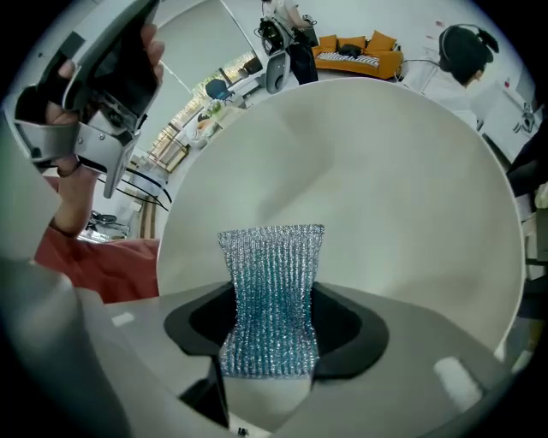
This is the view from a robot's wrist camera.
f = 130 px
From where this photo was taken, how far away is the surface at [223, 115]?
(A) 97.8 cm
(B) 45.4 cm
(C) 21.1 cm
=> A
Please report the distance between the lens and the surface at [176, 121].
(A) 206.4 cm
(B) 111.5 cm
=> A
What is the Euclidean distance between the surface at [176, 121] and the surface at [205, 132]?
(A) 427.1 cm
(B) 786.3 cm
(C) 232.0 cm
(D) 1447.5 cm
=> C
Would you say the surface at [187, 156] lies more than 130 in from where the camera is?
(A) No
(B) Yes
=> A
